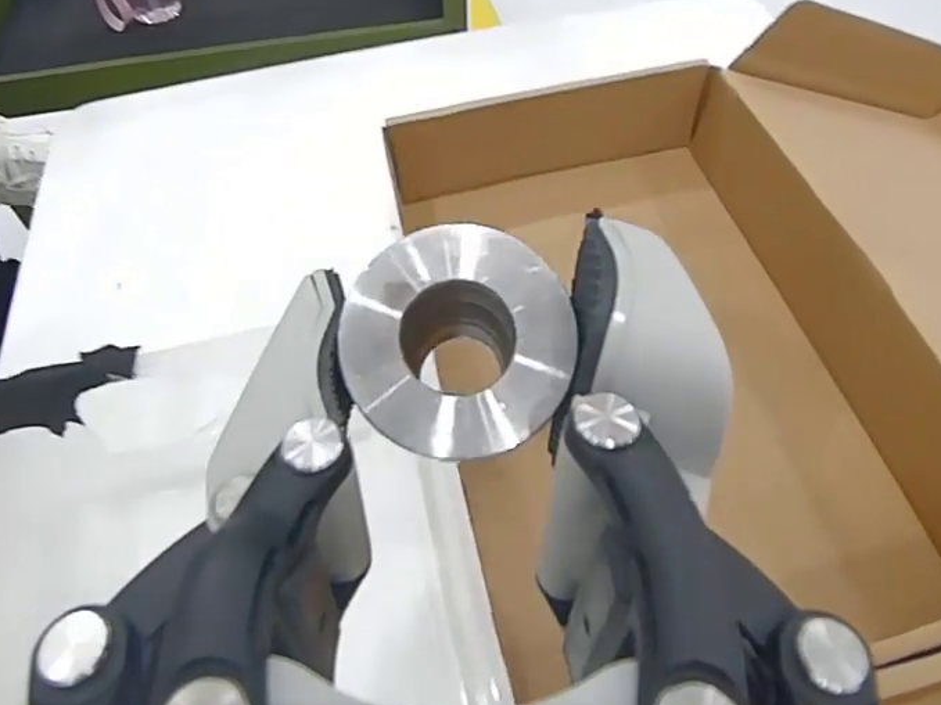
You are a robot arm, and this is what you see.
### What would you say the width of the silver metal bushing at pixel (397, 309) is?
That'd be about 1.6in.

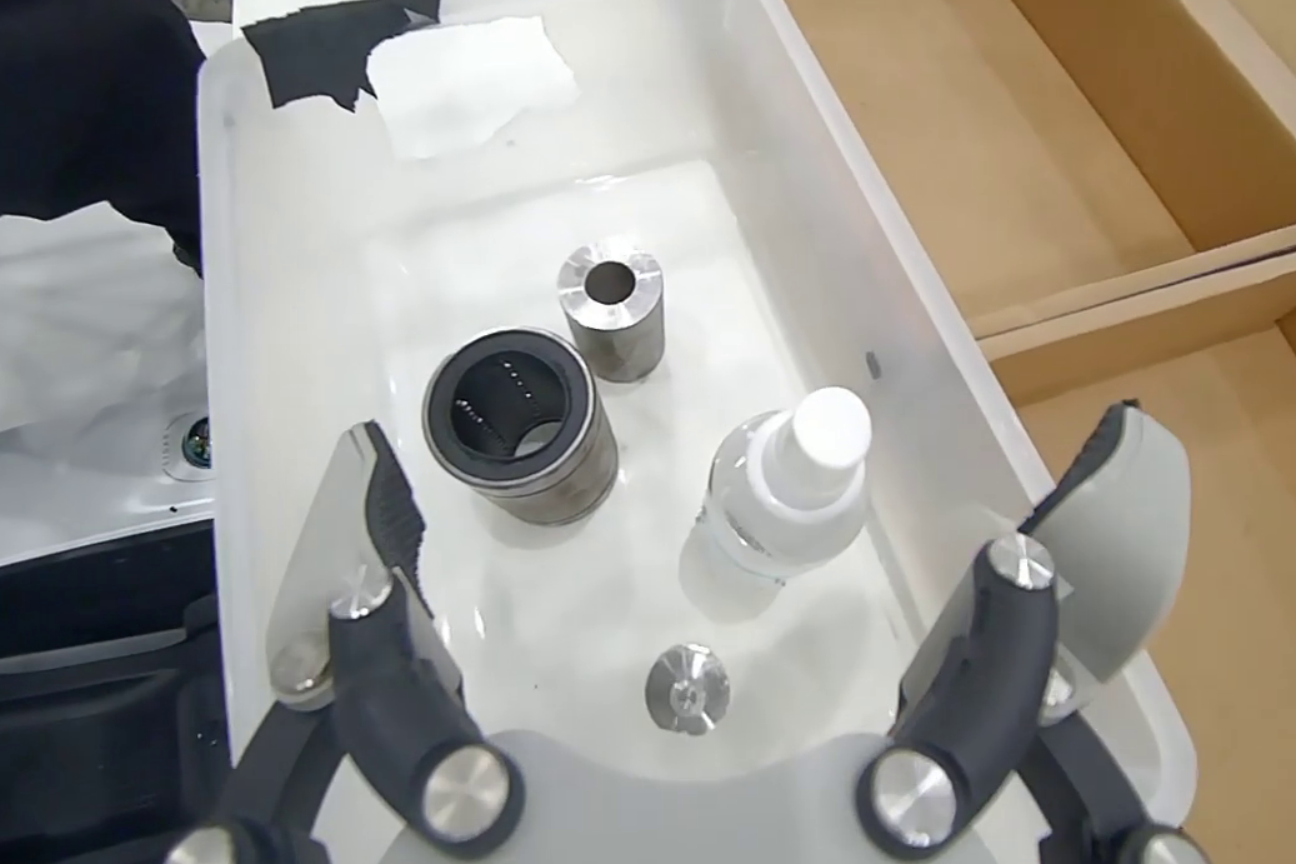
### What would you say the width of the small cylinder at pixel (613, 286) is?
That'd be about 1.3in.

